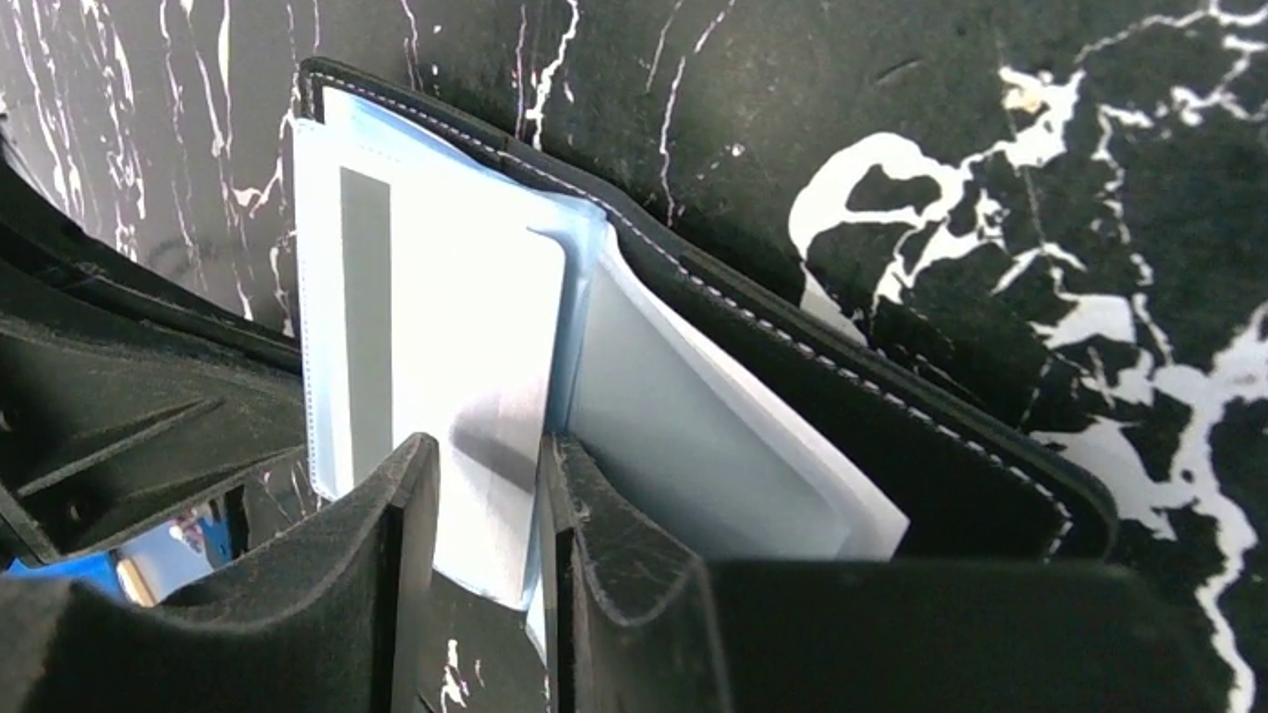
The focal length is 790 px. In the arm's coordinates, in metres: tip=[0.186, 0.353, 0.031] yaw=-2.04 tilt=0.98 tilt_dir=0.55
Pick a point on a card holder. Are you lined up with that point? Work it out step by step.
Card holder: pixel (993, 500)
Where the gripper would land if it went straight down: (500, 441)
Error right in the image ≈ 0.081 m
Error up in the image ≈ 0.026 m (measured in the arm's xy plane; from this camera angle, the point appears below the landing spot)
Image right, in the arm's axes = (cos(yaw), sin(yaw)) = (cos(-2.04), sin(-2.04)) = (-0.452, -0.892)
Image up, in the arm's axes = (-sin(yaw), cos(yaw)) = (0.892, -0.452)
Move = error right × image right + error up × image up = 0.081 × (-0.452, -0.892) + 0.026 × (0.892, -0.452) = (-0.013, -0.084) m
Target = tip + move = (0.186, 0.353) + (-0.013, -0.084) = (0.173, 0.269) m
Length of the move = √((-0.013)² + (-0.084)²) = 0.085 m
Lined up (within 0.02 m)? 0.085 ≥ 0.02, so no
